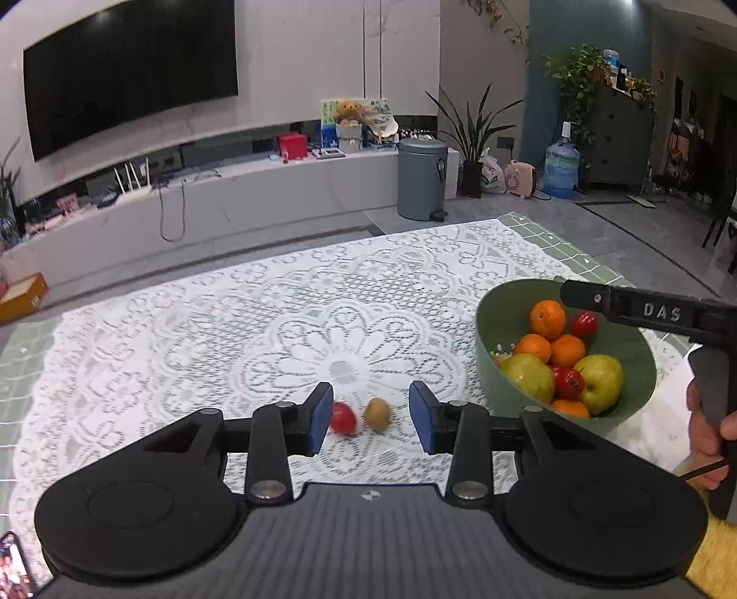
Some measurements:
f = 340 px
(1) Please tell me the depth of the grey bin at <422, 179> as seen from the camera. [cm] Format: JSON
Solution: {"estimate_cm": 160.0}
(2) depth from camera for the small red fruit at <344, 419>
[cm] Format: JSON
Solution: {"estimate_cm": 29.0}
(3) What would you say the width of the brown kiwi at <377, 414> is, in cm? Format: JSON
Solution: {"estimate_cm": 2.6}
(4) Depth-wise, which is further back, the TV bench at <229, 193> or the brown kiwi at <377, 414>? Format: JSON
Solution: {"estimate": "TV bench"}
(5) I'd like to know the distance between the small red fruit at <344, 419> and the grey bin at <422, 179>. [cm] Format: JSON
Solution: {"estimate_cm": 152.6}
